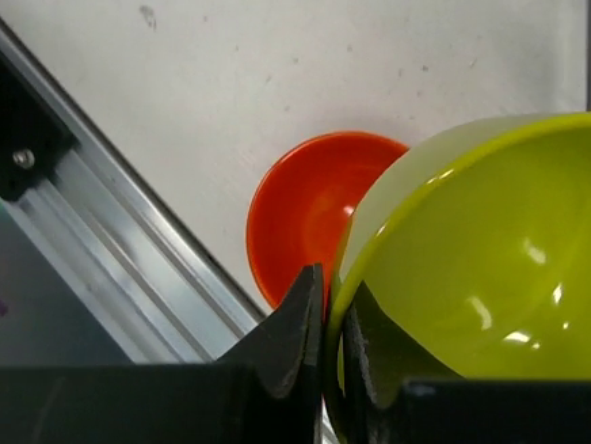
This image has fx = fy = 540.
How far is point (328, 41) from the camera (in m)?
0.347
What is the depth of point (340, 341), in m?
0.109
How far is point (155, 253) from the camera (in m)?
0.366
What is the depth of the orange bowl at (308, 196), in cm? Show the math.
Actual span ~ 10.0 cm
Edges: (263, 295), (352, 132)
Apparent span = sqrt((352 - 263)**2 + (295 - 132)**2) = 186 px
Distance from the camera = focal length * actual span / apparent span = 540 * 10.0 / 186 = 29.0 cm
